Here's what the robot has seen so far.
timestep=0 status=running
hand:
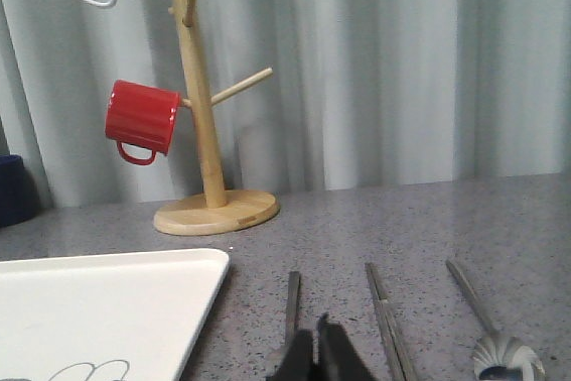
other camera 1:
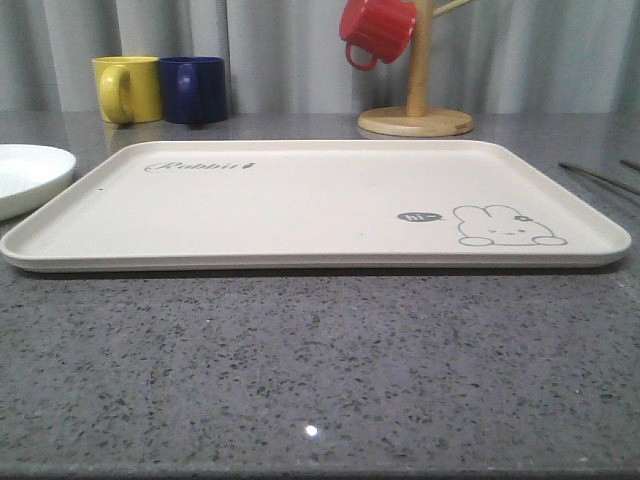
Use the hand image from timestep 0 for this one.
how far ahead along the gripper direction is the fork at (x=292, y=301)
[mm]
~236 mm.
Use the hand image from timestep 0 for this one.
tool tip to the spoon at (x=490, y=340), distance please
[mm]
~226 mm.
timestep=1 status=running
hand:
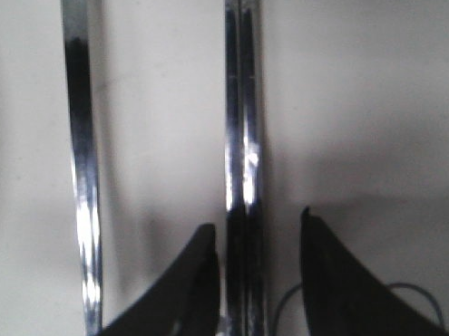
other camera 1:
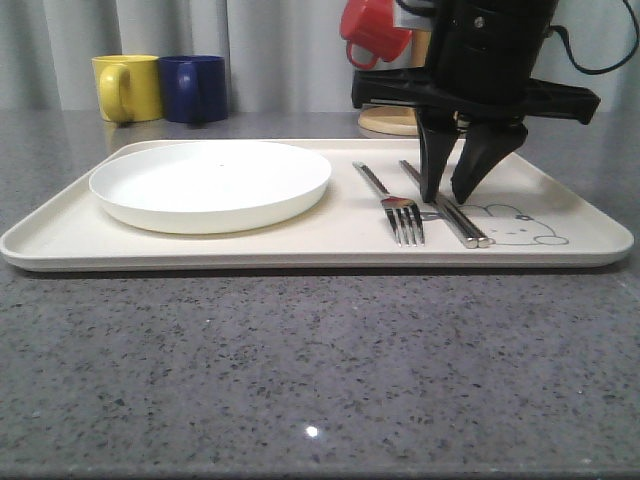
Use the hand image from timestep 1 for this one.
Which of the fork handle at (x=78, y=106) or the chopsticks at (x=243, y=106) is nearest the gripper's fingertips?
The chopsticks.
